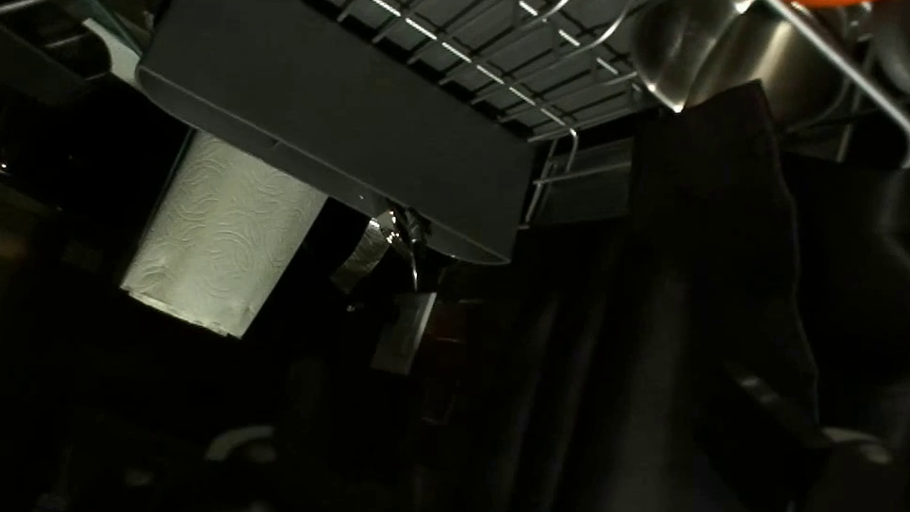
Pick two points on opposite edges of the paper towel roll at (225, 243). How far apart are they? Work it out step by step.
True span ≈ 12.9 cm
Endpoints: (158, 209), (281, 272)
Span in pixels = √((281 − 158)² + (272 − 209)²) = 138 px
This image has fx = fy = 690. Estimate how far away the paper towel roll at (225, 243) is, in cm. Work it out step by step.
Distance = focal length × true span / span in pixels = 690 × 12.9 / 138 = 64.5 cm
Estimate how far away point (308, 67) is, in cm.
48.7
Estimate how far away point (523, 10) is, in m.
0.425
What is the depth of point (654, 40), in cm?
33.1
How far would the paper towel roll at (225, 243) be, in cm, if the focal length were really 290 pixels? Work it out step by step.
Distance = focal length × true span / span in pixels = 290 × 12.9 / 138 = 27.1 cm
